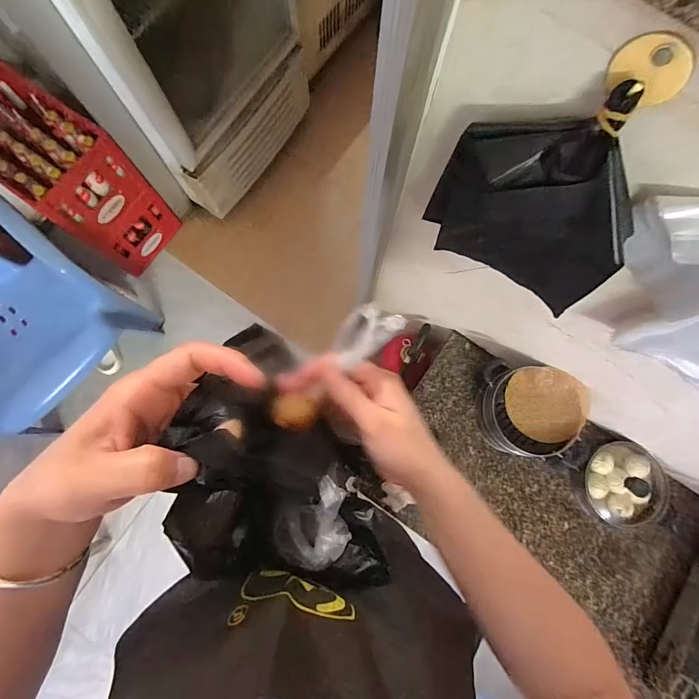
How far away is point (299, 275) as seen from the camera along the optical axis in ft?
4.612

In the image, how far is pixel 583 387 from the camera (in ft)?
2.447

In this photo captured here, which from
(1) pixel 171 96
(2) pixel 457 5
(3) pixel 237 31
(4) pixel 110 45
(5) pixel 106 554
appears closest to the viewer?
(2) pixel 457 5

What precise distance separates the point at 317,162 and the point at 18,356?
1.150 m

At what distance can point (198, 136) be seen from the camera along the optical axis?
1119 mm

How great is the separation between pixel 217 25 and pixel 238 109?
229 mm

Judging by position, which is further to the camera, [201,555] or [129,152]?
[129,152]

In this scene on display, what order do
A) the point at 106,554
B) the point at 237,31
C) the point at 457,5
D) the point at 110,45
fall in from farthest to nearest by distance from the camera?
the point at 106,554
the point at 237,31
the point at 110,45
the point at 457,5

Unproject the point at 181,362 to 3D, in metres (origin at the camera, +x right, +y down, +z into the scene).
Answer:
(-0.086, 0.007, 0.193)

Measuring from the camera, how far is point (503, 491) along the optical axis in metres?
0.871

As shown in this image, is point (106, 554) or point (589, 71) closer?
point (589, 71)

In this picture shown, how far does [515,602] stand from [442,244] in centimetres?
40.7

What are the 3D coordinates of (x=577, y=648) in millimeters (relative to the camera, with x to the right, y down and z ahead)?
(166, 218, 274)

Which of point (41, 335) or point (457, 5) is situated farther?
point (41, 335)

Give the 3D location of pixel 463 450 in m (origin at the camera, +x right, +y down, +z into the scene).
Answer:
(0.267, 0.235, 0.877)

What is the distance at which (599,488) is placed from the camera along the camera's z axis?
840 mm

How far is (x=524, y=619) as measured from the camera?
0.279 meters

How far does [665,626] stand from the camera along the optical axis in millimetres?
788

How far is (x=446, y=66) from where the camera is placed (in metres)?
0.367

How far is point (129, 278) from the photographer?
1431mm

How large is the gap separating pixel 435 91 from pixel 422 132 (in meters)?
0.057

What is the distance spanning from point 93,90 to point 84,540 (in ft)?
3.721

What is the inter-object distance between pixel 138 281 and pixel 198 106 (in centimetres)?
69.0
